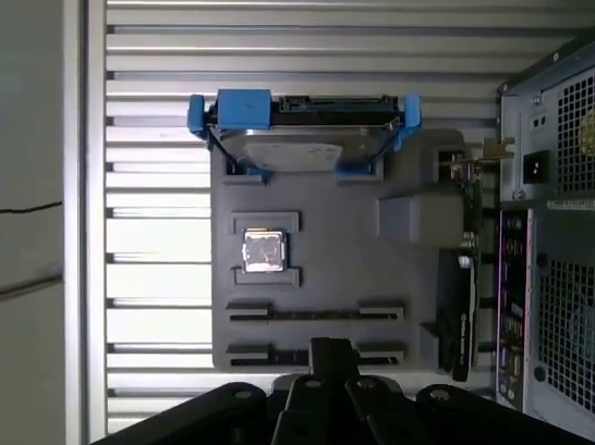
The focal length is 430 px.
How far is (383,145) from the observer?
0.830ft

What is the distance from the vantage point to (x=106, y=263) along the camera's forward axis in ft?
1.227

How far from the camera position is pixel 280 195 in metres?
0.364

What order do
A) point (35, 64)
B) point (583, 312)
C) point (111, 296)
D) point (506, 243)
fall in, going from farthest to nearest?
1. point (35, 64)
2. point (111, 296)
3. point (506, 243)
4. point (583, 312)

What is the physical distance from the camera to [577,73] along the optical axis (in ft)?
0.938

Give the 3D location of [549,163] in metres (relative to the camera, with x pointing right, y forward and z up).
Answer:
(0.187, 0.316, 0.044)

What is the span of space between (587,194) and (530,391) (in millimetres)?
149

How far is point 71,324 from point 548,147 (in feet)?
1.360

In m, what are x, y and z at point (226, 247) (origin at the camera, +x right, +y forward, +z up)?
(-0.060, 0.362, -0.021)

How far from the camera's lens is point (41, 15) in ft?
3.765

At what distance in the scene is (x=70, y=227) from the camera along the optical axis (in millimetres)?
370

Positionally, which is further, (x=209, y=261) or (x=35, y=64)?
(x=35, y=64)

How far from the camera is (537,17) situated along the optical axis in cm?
37.0

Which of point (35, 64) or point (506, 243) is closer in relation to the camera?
point (506, 243)

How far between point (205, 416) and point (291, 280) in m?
0.261

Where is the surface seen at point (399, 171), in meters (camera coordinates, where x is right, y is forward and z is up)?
(0.086, 0.365, 0.044)

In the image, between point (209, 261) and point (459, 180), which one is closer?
point (459, 180)

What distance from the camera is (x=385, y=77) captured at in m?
0.371

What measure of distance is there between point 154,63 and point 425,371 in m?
0.357

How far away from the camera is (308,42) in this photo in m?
0.370

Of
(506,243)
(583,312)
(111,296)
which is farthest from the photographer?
(111,296)

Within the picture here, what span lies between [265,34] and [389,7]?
111 millimetres

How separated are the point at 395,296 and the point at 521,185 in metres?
0.140
